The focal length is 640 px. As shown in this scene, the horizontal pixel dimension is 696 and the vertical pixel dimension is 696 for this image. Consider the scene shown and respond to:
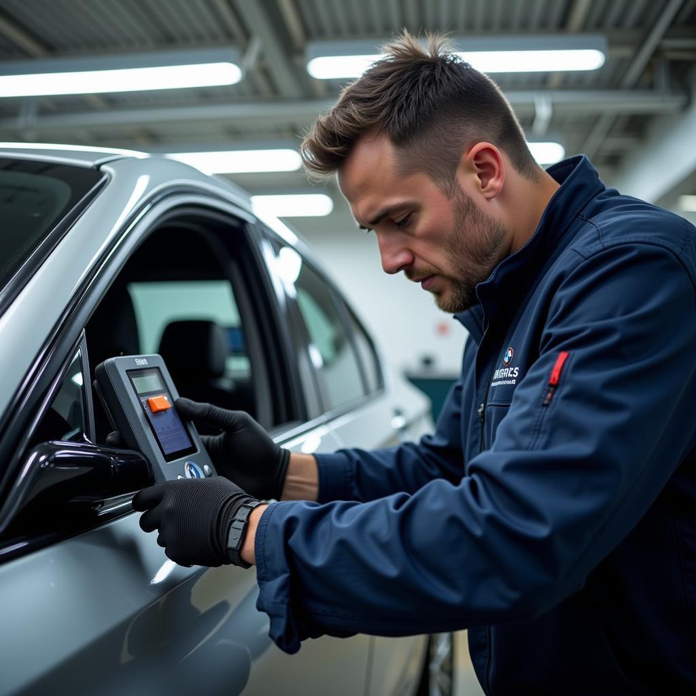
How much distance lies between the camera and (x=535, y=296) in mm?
1082

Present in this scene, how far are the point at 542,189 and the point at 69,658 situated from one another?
3.66 ft

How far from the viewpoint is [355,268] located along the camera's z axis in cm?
985

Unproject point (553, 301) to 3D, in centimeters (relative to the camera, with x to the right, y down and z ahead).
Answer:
(31, -7, 95)

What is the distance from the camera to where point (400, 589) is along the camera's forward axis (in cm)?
76

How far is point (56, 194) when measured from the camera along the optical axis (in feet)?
3.33

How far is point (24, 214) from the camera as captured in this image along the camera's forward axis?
39.1 inches

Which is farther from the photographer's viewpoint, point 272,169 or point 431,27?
point 272,169

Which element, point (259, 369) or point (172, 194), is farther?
point (259, 369)

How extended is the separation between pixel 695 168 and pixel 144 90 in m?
4.50

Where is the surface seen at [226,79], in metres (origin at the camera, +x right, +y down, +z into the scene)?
(-0.82, -1.82, 4.30)

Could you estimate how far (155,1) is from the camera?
443cm

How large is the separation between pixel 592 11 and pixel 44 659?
5.17 meters

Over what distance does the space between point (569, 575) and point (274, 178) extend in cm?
841

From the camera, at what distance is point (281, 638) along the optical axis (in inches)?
31.7

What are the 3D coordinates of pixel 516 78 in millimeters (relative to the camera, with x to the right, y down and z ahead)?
(1453, -2319, 5477)

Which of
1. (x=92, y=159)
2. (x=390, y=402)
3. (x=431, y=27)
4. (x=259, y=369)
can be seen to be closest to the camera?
(x=92, y=159)

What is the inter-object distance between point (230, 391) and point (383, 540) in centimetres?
137

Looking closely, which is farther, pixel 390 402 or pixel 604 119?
pixel 604 119

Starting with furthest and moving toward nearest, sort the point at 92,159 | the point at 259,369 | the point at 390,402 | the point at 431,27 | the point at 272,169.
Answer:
the point at 272,169
the point at 431,27
the point at 390,402
the point at 259,369
the point at 92,159

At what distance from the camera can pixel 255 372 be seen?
1.74 meters

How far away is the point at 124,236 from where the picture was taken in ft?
3.13

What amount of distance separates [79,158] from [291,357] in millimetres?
774
